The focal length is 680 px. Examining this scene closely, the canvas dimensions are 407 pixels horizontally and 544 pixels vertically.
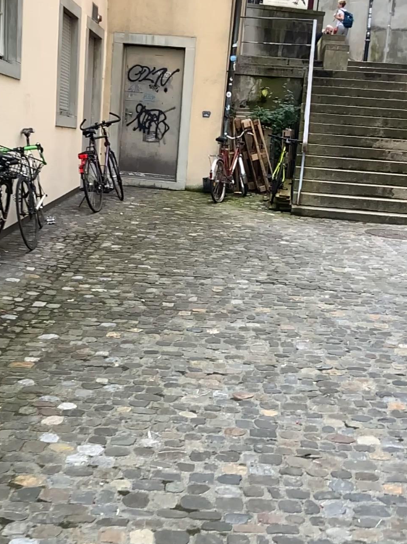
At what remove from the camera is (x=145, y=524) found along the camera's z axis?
96.7 inches

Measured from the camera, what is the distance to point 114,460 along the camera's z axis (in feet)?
9.39

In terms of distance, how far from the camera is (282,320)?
4753mm

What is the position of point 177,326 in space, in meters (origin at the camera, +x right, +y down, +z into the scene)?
(-0.17, 0.36, 4.51)

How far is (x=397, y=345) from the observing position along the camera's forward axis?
4.37 m

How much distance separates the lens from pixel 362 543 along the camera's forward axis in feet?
7.93

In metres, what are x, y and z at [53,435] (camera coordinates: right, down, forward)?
(-0.67, 0.73, 3.04)

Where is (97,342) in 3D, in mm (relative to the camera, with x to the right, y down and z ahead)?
(-645, 432, 4151)

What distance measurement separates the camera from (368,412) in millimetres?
3426

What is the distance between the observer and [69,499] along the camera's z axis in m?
2.59

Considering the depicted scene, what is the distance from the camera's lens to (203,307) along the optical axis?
16.2 ft

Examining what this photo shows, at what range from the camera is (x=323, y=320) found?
4790 millimetres

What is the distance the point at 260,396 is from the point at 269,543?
1.18m
